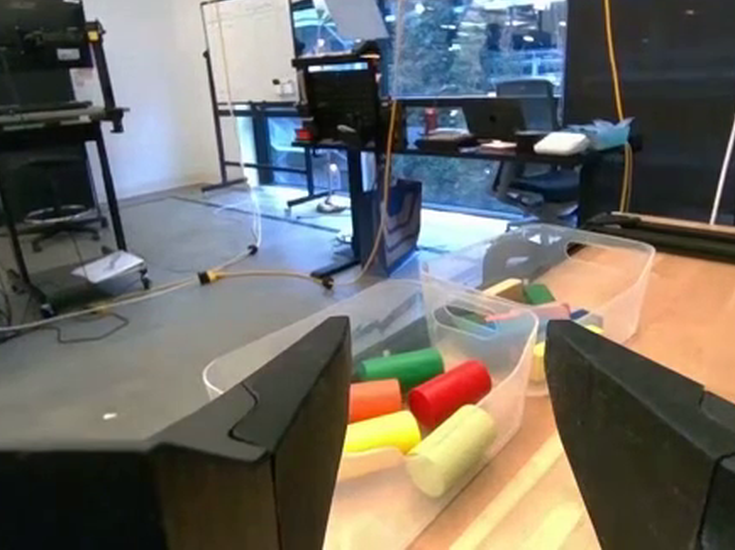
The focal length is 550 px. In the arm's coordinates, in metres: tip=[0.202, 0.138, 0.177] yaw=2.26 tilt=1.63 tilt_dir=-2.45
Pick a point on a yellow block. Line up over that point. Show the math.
Yellow block: pixel (446, 457)
Going straight down, the gripper lands: below the picture
Error right in the picture ≈ 0.015 m
Error up in the picture ≈ 0.174 m
Picture right, in the arm's axes = (cos(yaw), sin(yaw)) = (cos(2.26), sin(2.26)) = (-0.636, 0.772)
Picture up, in the arm's axes = (-sin(yaw), cos(yaw)) = (-0.772, -0.636)
Move = error right × picture right + error up × picture up = 0.015 × (-0.636, 0.772) + 0.174 × (-0.772, -0.636) = (-0.144, -0.099) m
Goal = tip + move = (0.202, 0.138) + (-0.144, -0.099) = (0.058, 0.039) m
Distance to move = √((-0.144)² + (-0.099)²) = 0.175 m
Already lined up (within 0.02 m)? 0.175 ≥ 0.02, so no
